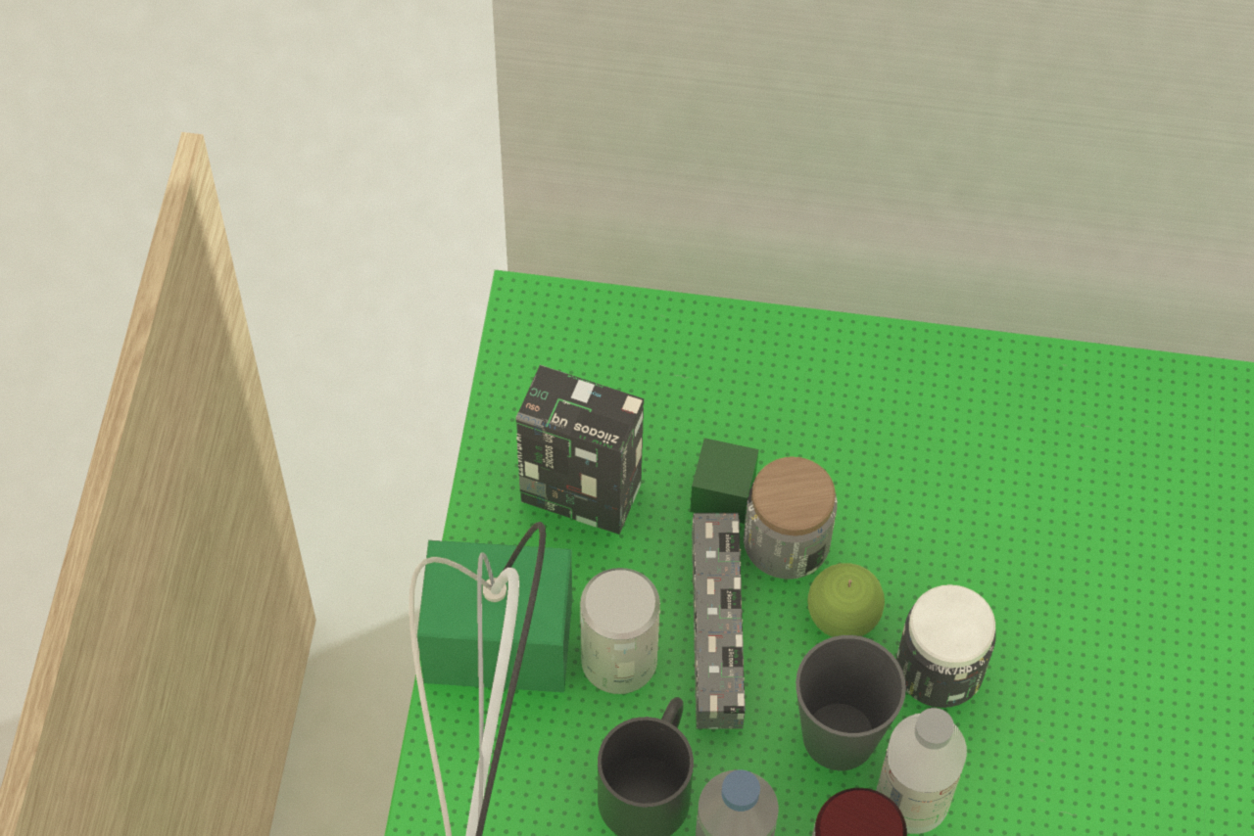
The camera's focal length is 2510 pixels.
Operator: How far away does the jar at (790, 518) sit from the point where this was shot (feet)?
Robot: 7.0 feet
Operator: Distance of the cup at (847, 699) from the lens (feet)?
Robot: 7.1 feet
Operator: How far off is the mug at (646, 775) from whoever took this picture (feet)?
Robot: 7.0 feet
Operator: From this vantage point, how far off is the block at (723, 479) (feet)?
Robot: 7.3 feet
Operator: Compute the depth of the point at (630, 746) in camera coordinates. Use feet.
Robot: 6.9 feet
